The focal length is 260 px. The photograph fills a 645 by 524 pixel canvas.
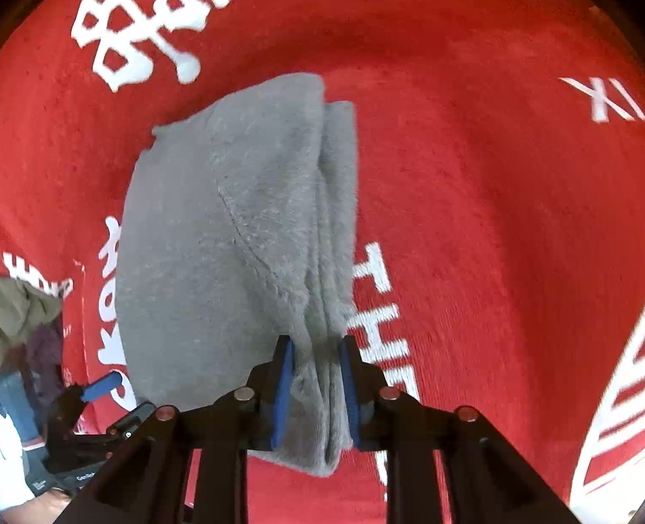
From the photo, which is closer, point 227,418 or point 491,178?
point 227,418

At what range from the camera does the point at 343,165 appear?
153 millimetres

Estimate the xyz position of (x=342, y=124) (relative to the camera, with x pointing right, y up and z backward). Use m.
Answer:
(0.014, 0.092, -0.159)

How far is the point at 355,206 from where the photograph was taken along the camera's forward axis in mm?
149

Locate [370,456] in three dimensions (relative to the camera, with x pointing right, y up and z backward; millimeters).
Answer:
(31, -123, -132)

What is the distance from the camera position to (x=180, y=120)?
0.23 meters

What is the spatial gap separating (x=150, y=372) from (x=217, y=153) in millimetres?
179

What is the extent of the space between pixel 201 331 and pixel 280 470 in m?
0.12

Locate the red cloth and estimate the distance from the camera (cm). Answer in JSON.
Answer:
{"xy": [494, 201], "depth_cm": 14.1}

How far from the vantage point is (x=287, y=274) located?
130 millimetres

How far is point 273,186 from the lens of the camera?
14.6cm

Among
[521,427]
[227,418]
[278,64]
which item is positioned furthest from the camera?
[278,64]

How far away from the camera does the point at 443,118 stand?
16.6cm

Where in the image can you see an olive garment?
(12, 312)

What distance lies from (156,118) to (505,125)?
0.33m

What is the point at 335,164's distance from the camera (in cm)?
15.3

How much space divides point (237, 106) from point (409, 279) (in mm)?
176

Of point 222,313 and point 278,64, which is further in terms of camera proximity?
point 278,64

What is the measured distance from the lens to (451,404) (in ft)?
0.42
